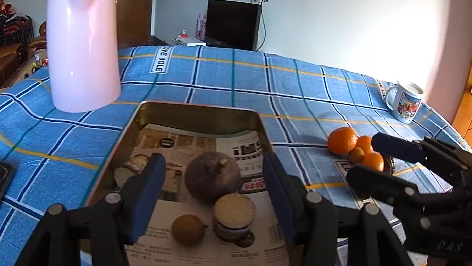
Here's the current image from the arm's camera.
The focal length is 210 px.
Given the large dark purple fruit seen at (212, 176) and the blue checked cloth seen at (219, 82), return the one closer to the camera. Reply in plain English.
From the camera's viewpoint, the closer of the large dark purple fruit seen at (212, 176) and the blue checked cloth seen at (219, 82) is the large dark purple fruit.
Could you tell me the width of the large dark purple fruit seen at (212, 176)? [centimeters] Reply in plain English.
A gripper closing on the large dark purple fruit seen at (212, 176) needs an opening of about 4.9 cm.
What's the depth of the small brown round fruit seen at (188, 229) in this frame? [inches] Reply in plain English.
The z-distance from the camera to the small brown round fruit seen at (188, 229) is 5.3 in.
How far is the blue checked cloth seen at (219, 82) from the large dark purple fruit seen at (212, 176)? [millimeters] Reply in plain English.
From the blue checked cloth seen at (219, 82) to the large dark purple fruit seen at (212, 176) it is 277 mm.
